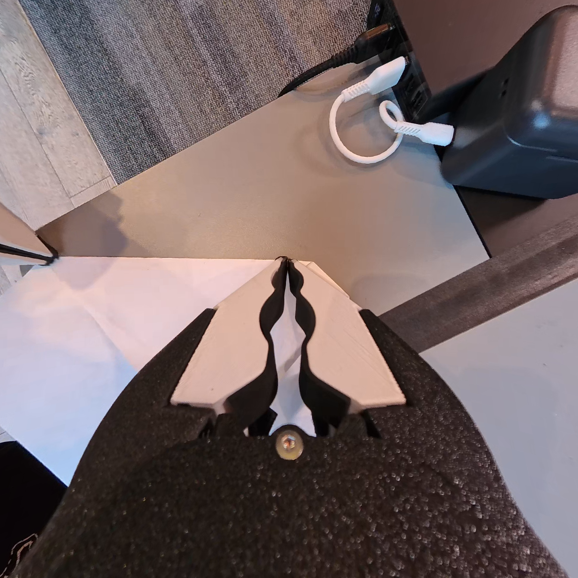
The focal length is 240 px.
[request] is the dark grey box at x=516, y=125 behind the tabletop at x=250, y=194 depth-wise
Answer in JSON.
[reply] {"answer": false}
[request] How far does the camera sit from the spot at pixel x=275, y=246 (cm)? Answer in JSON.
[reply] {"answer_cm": 15.4}
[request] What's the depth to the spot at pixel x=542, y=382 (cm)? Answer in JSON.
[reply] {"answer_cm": 15.1}
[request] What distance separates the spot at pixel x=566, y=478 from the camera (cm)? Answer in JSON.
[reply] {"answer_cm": 15.2}
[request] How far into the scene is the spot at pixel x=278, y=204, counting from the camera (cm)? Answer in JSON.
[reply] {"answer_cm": 15.3}
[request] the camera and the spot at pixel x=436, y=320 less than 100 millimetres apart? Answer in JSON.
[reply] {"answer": false}
